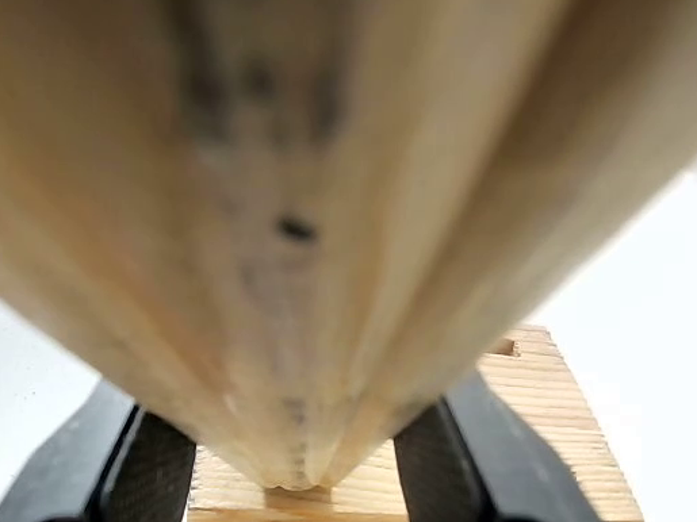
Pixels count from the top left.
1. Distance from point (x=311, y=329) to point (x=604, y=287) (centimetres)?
Around 39.4 centimetres
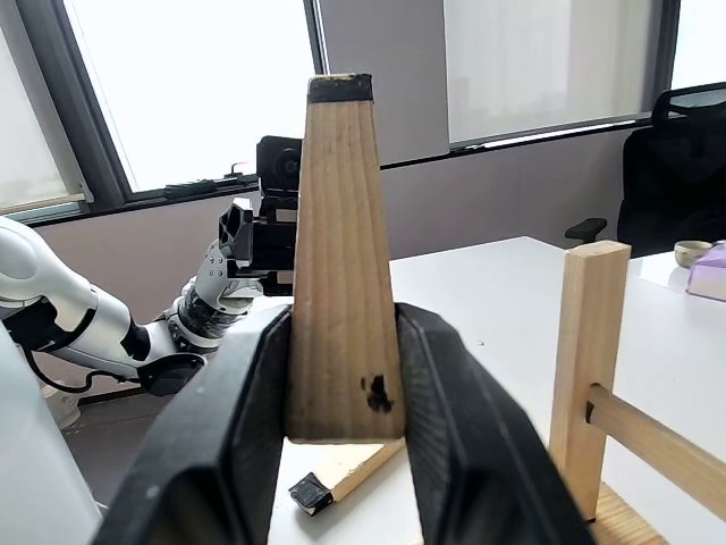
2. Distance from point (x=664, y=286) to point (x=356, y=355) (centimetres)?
Around 74.7 centimetres
